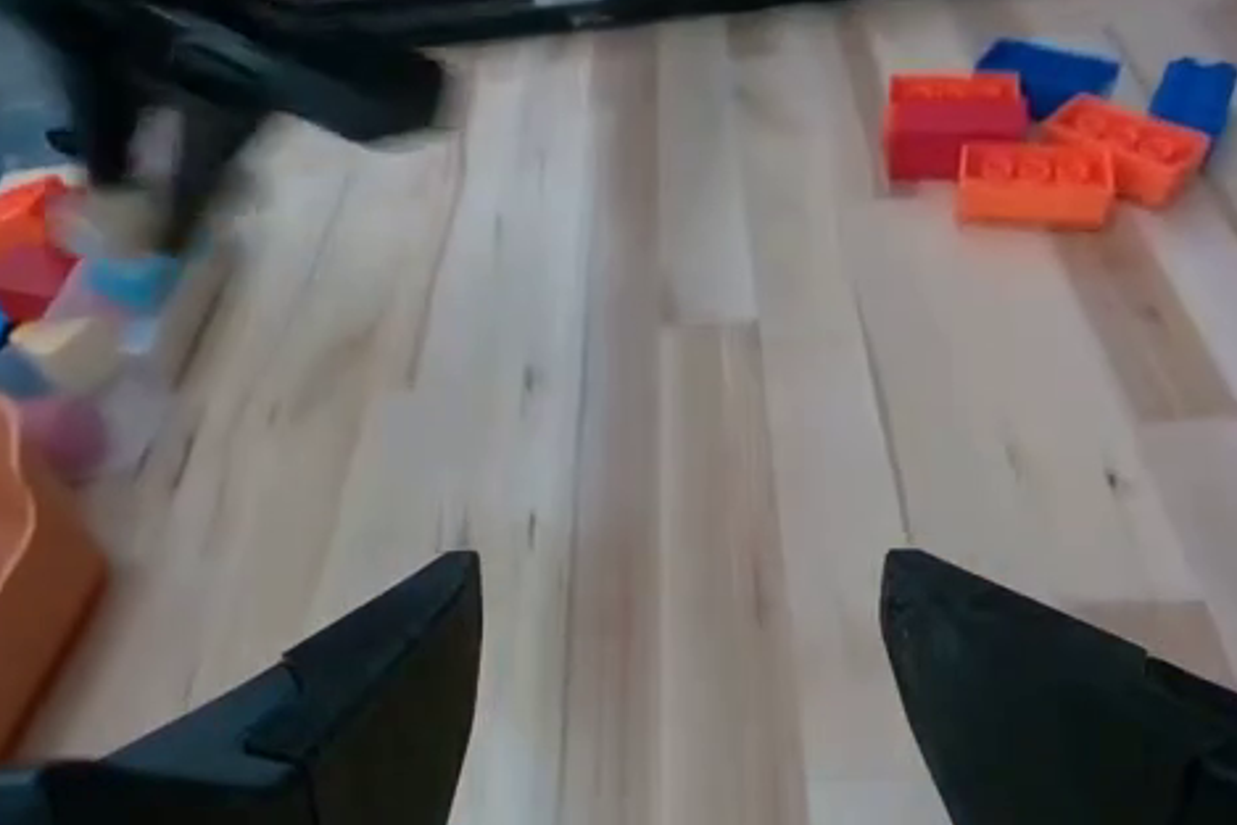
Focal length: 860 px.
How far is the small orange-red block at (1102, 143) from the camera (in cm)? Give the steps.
Actual span: about 6.9 cm
Endpoints: (1044, 123), (1193, 176)
Span in the image = sqrt((1193 - 1044)^2 + (176 - 123)^2) = 158 px
Distance = focal length * actual span / span in the image = 860 * 6.9 / 158 = 37.6 cm
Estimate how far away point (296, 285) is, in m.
0.444
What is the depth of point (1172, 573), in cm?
28.3
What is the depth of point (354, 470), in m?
0.359
